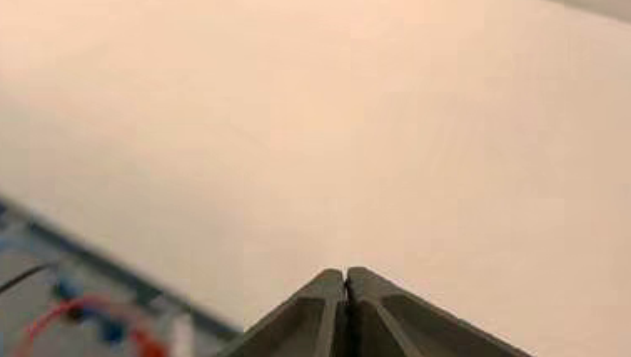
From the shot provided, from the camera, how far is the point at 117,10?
567 millimetres

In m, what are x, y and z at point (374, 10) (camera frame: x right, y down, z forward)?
(0.047, -0.135, 0.572)

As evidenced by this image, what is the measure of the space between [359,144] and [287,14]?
13.5cm

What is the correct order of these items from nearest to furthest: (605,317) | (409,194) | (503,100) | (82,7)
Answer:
(605,317)
(409,194)
(503,100)
(82,7)

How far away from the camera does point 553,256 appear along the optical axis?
46.3 cm

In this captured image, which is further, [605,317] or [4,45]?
[4,45]

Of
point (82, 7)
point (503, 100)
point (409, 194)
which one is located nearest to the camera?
point (409, 194)

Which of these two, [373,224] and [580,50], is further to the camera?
[580,50]

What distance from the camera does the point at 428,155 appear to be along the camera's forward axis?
1.642 feet

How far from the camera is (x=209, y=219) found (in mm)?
472

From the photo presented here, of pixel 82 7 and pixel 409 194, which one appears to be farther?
pixel 82 7

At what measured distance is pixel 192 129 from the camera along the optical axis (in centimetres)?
50.9

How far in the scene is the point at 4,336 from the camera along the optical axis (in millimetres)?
342

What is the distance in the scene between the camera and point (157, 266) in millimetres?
453

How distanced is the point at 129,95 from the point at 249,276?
0.172 m

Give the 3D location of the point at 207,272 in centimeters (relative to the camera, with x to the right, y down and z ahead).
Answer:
(-6.9, 6.0, 45.2)

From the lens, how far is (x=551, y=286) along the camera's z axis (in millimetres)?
453

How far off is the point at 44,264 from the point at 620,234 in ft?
1.175

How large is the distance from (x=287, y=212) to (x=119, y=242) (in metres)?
0.112

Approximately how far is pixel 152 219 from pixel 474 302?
8.48 inches

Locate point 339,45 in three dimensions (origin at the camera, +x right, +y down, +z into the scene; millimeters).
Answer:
(19, -103, 551)

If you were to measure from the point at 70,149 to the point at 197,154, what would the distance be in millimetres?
90

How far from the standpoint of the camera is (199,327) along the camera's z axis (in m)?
0.351
